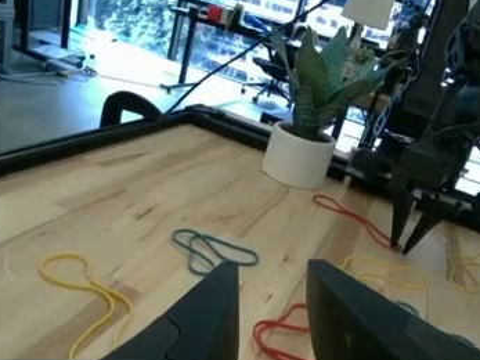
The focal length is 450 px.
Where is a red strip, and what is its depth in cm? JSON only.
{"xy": [266, 324], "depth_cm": 36.6}
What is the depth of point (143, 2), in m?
4.02
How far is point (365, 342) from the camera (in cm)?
7.2
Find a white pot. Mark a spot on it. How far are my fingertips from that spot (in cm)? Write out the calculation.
Where the fingertips would meet: pixel (278, 281), depth ≈ 11.0 cm
White pot: pixel (296, 157), depth ≈ 65.5 cm
Ahead = object depth - fingertip depth = 65.5 - 11.0 = 54.5 cm
Right of the fingertips ≈ 7.7 cm
Down from the fingertips ≈ -8.6 cm
Total distance = √(ahead² + right² + down²) = √(54.5² + 7.7² + (-8.6)²) = 55.7 cm
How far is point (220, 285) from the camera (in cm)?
9.0
